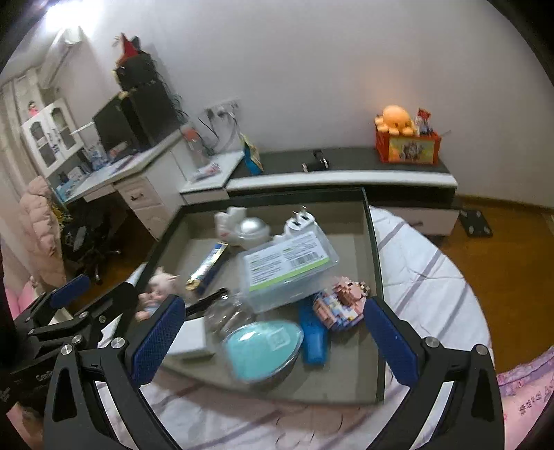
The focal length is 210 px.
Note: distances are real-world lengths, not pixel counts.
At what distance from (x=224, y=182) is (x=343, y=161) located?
2.024ft

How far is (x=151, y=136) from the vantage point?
93.6 cm

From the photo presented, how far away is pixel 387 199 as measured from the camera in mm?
885

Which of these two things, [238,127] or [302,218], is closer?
[302,218]

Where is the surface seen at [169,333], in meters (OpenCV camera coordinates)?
(-0.049, 0.045, 0.085)

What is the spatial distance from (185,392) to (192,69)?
1.405m

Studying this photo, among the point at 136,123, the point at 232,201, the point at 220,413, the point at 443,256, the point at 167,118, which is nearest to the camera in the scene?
the point at 220,413

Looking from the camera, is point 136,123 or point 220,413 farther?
point 136,123

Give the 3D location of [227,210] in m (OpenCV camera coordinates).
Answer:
(-0.068, -0.039, 0.310)

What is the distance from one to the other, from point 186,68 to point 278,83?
1.876 feet

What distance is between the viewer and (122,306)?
0.112 m

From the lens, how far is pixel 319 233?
202mm

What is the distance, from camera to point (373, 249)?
195mm

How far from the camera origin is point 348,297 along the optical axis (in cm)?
18.3

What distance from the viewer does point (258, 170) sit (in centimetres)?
106.8

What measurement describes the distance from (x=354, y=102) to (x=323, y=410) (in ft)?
3.973

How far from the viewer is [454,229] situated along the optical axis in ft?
3.177
